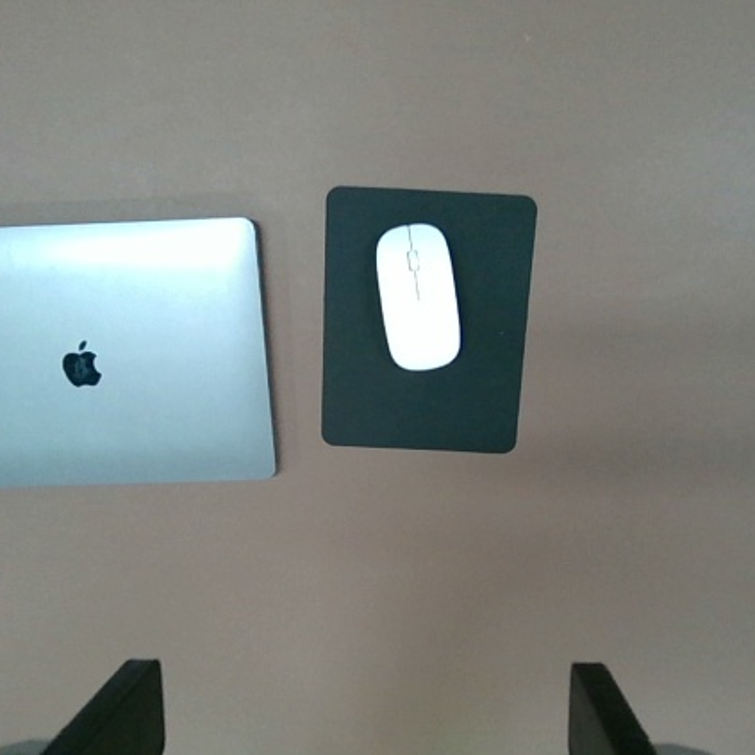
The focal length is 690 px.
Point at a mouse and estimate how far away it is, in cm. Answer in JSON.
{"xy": [413, 254], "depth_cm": 52.2}
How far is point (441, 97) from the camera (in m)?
0.518
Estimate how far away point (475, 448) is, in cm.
59.0
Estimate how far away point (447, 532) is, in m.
0.609
